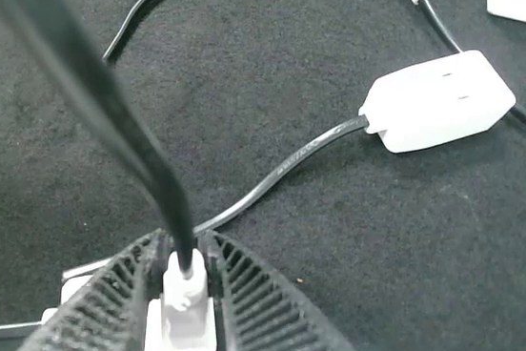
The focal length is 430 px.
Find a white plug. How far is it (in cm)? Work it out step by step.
Pixel: (434, 103)
Edges: (369, 122), (504, 82)
Size in the image = sqrt((504 - 369)^2 + (122 - 82)^2) = 141 px
True size: about 5.4 cm
Depth = focal length * true size / size in the image = 430 * 5.4 / 141 = 16.5 cm
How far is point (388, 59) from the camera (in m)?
0.198
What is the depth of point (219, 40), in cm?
20.6
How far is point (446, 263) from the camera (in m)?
0.158
